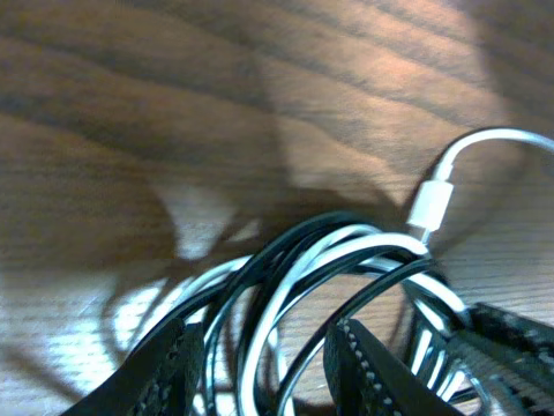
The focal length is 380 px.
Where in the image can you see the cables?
(356,247)

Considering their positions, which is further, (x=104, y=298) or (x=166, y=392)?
(x=104, y=298)

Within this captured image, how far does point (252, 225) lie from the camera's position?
0.117 m

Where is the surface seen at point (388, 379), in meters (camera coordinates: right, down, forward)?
(0.020, 0.030, 0.066)

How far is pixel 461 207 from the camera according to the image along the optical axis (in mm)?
149

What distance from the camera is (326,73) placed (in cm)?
11.4

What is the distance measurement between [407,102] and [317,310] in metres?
0.078

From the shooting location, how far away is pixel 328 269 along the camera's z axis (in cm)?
11.7

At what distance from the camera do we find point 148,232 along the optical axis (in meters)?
0.105

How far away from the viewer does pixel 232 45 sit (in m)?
0.101

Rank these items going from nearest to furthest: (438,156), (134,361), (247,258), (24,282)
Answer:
(134,361)
(24,282)
(247,258)
(438,156)

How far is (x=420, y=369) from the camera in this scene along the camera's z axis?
0.490 ft

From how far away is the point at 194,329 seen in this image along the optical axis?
0.103 m

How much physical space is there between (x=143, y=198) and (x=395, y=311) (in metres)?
0.105

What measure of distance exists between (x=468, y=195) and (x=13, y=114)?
6.00 inches

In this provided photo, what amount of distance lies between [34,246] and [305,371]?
0.330 feet

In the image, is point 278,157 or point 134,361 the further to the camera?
point 278,157

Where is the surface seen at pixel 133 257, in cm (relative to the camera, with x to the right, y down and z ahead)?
(-4.1, 1.4, 10.5)
